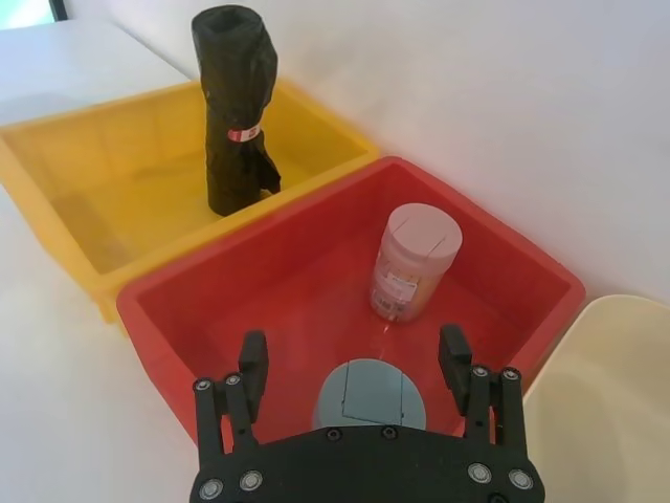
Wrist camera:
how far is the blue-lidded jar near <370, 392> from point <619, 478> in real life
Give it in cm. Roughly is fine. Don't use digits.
Twenty centimetres
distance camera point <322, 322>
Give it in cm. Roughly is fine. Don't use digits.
Thirty centimetres
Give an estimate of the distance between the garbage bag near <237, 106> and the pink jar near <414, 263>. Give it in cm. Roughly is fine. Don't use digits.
Sixteen centimetres
